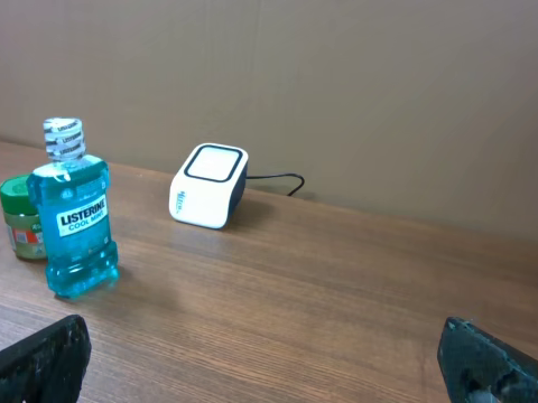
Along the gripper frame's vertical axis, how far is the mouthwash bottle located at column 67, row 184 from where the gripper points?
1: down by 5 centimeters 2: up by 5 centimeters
1
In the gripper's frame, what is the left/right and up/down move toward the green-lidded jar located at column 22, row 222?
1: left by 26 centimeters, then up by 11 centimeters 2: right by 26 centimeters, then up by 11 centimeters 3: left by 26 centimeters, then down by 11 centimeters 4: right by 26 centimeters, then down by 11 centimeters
3
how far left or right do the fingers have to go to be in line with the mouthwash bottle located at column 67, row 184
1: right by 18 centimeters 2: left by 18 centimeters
2
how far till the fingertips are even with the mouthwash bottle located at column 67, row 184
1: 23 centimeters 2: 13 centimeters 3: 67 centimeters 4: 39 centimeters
1
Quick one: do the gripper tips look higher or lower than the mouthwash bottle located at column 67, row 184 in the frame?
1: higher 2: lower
2
